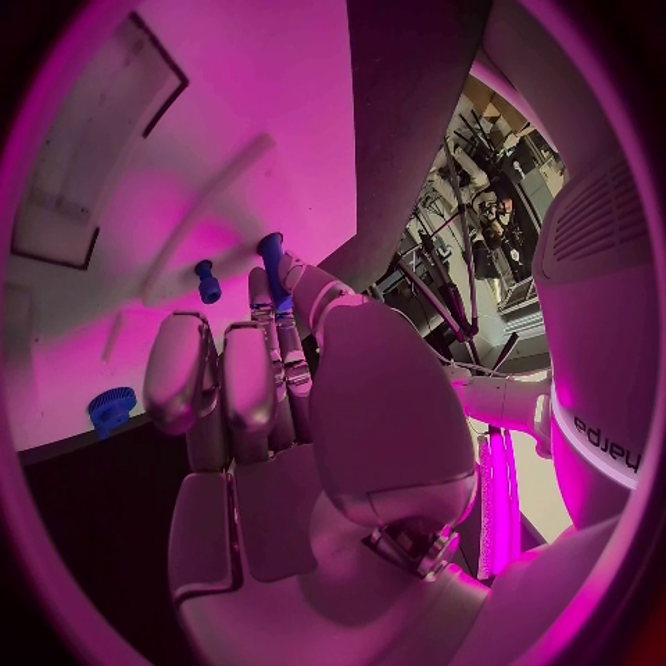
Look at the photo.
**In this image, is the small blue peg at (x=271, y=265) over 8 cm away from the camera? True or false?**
True.

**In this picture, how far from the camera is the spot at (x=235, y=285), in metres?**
0.143 m.

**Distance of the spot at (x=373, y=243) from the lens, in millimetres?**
306 mm.

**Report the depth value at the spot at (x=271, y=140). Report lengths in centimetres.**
7.2 cm.

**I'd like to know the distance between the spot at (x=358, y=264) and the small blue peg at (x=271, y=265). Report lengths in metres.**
0.256 m.

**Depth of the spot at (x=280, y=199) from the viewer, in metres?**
0.108 m.

